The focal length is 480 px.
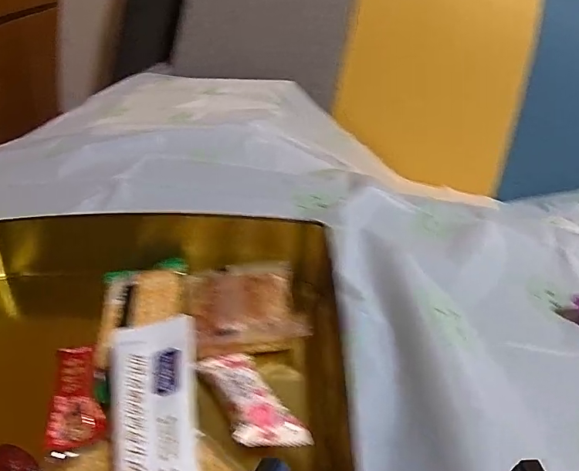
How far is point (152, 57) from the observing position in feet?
3.535

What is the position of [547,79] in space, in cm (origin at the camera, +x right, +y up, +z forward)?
(52.4, 36.5, 87.8)

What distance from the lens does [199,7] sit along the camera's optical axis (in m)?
0.956

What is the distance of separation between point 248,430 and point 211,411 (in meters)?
0.035

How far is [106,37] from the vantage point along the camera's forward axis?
127.2cm

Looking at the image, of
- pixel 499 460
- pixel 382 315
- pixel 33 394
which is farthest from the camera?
pixel 382 315

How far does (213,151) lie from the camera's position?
55.8 cm

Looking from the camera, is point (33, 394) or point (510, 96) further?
point (510, 96)

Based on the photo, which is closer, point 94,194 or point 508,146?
point 94,194

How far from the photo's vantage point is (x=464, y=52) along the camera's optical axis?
89.4 cm

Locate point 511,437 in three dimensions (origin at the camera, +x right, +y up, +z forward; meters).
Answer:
(0.128, -0.116, 0.236)

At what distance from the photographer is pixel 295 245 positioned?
1.088 feet

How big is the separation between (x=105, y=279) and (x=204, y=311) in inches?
4.41

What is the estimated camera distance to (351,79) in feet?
3.122

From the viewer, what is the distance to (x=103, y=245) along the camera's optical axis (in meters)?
0.334

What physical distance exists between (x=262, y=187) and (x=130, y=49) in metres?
0.828

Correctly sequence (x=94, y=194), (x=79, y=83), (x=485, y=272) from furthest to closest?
(x=79, y=83), (x=94, y=194), (x=485, y=272)

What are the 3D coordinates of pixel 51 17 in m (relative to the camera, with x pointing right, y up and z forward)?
(-0.732, 0.674, 1.176)

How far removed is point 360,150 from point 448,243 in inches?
20.90

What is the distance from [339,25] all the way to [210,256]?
754 mm

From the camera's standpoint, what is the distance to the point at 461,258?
1.273ft

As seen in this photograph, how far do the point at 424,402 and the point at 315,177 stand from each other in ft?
1.036
